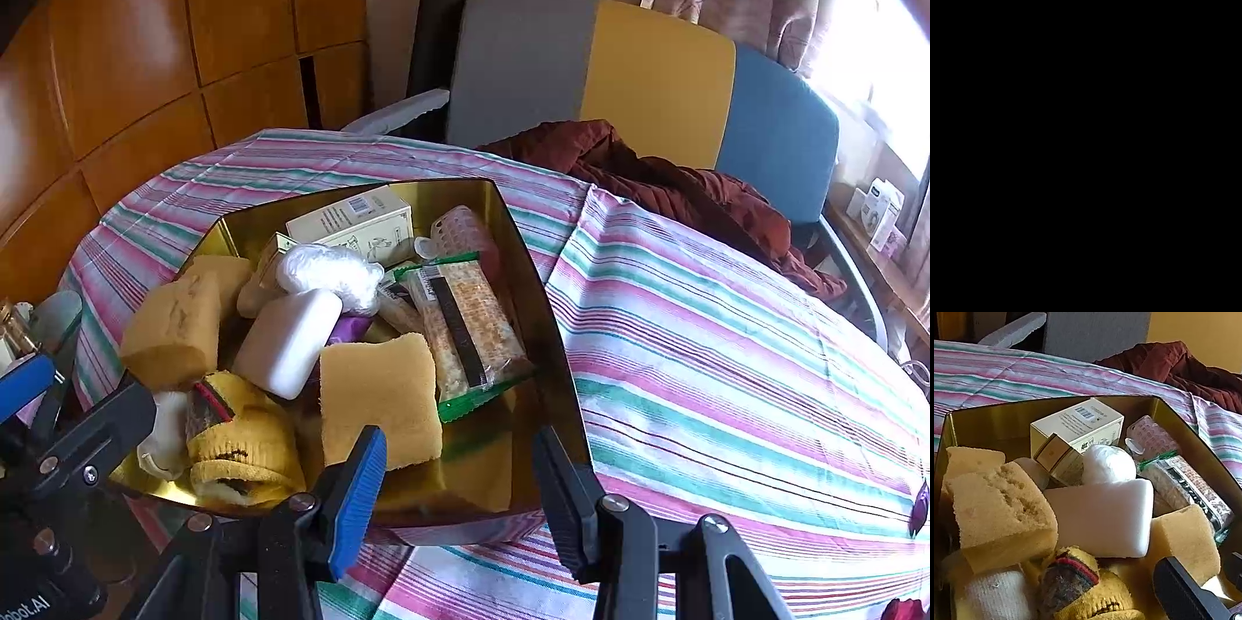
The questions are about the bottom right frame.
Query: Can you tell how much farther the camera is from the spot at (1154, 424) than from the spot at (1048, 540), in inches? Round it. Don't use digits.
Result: seven inches
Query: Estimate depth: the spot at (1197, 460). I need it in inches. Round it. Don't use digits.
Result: thirteen inches
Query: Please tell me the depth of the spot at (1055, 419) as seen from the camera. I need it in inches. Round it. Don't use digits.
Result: twelve inches
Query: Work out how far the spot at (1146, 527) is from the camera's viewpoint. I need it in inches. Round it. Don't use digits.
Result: seven inches
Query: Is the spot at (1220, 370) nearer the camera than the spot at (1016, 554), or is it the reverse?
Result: the spot at (1016, 554)
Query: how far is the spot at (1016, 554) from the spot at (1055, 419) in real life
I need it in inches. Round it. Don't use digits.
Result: seven inches
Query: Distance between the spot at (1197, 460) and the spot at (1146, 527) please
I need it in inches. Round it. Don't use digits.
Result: six inches
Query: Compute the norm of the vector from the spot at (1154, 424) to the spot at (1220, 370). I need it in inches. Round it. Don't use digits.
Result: seventeen inches
